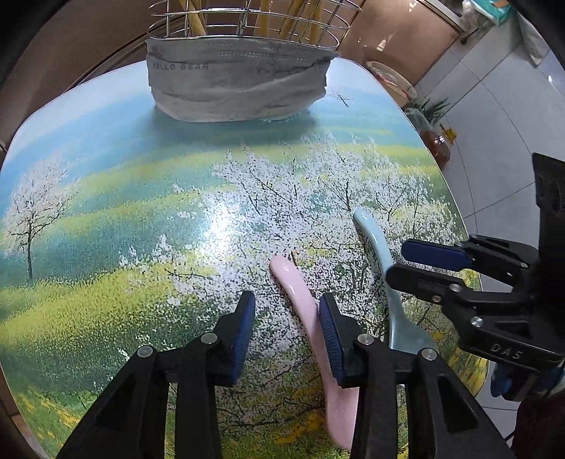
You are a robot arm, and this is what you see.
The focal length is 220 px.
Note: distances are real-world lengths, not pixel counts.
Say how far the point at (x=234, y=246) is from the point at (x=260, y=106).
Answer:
10.3 centimeters
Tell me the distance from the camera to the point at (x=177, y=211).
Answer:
12.9 centimeters
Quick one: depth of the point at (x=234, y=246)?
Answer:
13.4 centimeters
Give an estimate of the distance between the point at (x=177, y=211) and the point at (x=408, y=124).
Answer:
31.1 centimeters
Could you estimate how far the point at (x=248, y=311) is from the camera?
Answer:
10.0 centimeters
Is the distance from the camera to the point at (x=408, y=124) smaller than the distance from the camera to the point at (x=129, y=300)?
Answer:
no
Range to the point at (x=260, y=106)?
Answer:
13.8 centimeters
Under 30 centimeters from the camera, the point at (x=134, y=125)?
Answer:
yes
